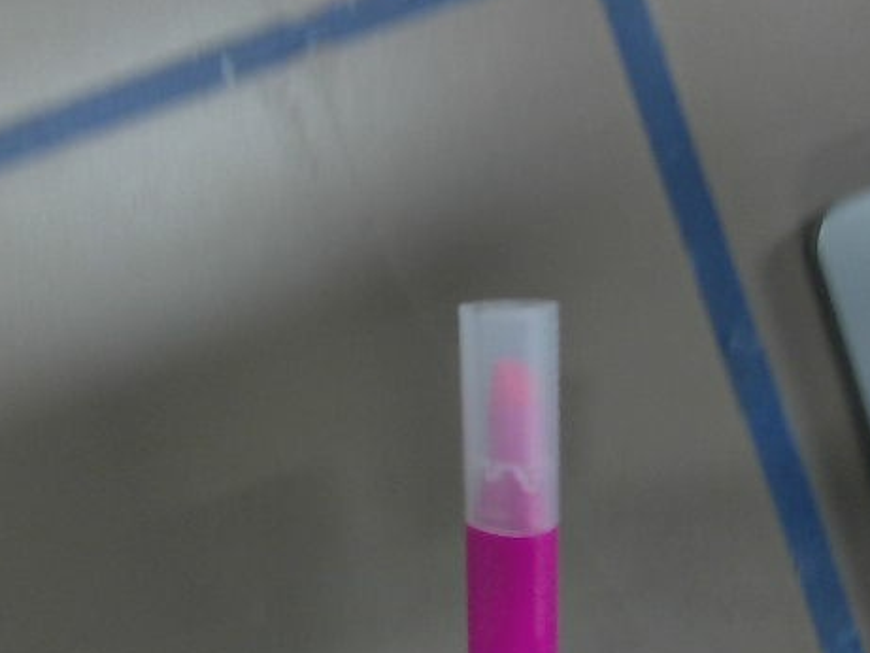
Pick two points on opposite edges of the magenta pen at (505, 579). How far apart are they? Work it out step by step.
True size ≈ 1.4 cm
Edge pixels: (468, 579), (555, 579)
Size in pixels = 555 − 468 = 87 px
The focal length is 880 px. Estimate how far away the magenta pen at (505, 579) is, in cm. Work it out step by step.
Depth = focal length × true size ÷ size in pixels = 880 × 1.4 ÷ 87 = 14.2 cm
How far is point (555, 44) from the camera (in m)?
0.203
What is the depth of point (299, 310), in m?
0.213
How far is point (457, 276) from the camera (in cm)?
21.1
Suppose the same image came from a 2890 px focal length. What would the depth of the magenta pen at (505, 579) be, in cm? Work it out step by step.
Depth = focal length × true size ÷ size in pixels = 2890 × 1.4 ÷ 87 = 46.5 cm
